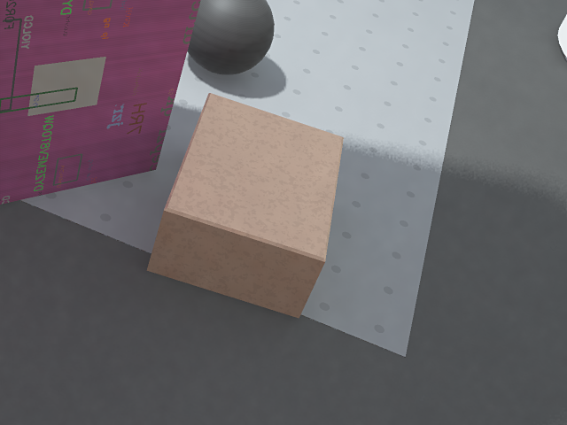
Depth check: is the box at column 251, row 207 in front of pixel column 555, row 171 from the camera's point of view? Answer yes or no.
yes
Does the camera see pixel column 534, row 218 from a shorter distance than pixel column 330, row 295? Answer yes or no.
no
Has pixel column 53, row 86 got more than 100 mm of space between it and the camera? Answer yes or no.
yes
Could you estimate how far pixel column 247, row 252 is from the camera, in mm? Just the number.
279
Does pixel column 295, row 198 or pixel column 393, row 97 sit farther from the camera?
pixel column 393, row 97
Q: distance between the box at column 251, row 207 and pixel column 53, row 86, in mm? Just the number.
71
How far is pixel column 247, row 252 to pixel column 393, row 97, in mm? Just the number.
165
